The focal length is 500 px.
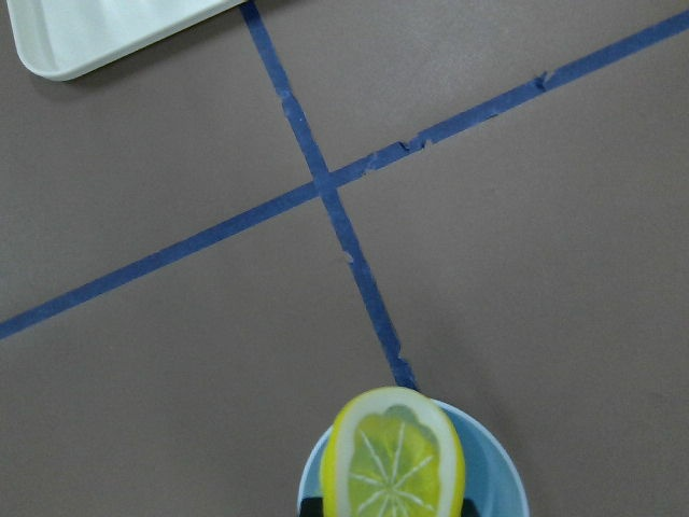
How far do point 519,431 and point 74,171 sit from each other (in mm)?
296

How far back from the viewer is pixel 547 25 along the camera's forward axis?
0.27 meters

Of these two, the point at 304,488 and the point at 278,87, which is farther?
the point at 278,87

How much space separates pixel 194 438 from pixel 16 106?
24.6 cm

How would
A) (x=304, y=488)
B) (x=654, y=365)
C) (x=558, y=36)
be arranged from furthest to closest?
(x=558, y=36)
(x=654, y=365)
(x=304, y=488)

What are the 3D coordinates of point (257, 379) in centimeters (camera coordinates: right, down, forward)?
(-4.7, 6.6, 26.8)

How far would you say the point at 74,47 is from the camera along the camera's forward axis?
32.3cm

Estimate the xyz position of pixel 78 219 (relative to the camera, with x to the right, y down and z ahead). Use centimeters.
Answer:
(-16.4, -2.3, 30.4)

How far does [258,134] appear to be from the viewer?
0.29 meters

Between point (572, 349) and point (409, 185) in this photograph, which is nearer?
point (572, 349)

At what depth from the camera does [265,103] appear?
0.29 meters

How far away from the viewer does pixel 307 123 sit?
0.942 feet

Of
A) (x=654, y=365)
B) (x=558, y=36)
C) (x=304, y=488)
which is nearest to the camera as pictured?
(x=304, y=488)

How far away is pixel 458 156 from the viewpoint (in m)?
0.27

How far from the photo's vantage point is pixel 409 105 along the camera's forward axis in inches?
10.96

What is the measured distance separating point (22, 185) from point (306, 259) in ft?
0.64

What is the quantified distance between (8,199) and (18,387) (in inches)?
4.62

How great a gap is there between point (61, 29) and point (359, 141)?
219mm

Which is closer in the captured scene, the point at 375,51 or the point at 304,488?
the point at 304,488

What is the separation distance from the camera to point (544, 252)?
0.25m

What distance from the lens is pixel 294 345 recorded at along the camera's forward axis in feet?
0.88

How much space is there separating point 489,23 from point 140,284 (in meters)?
0.25

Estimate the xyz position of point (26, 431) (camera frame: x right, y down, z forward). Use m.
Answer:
(-0.185, 0.101, 0.287)
